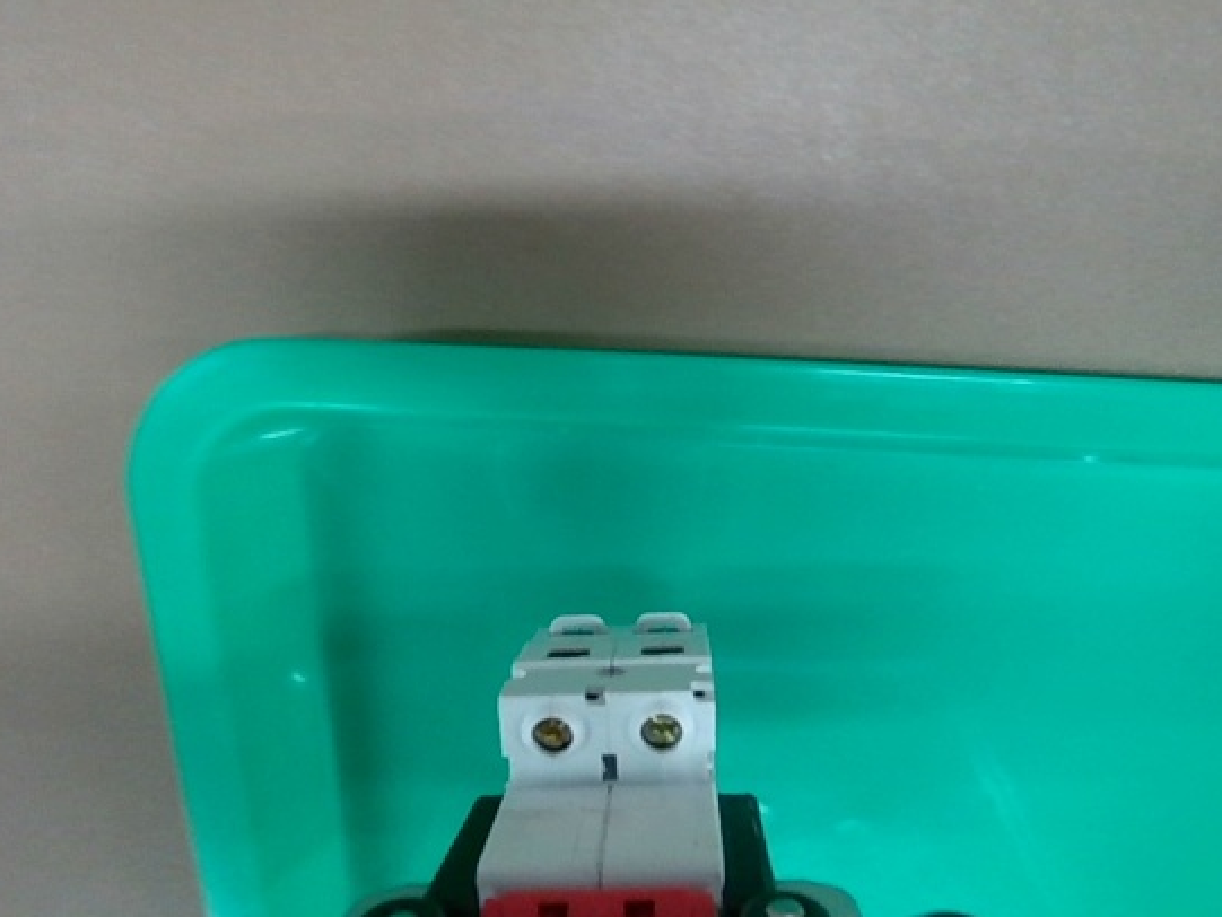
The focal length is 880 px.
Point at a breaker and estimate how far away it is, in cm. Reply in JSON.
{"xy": [599, 875], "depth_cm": 12.9}
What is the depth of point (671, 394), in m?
0.17
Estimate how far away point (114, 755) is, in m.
0.24
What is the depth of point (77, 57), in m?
0.17
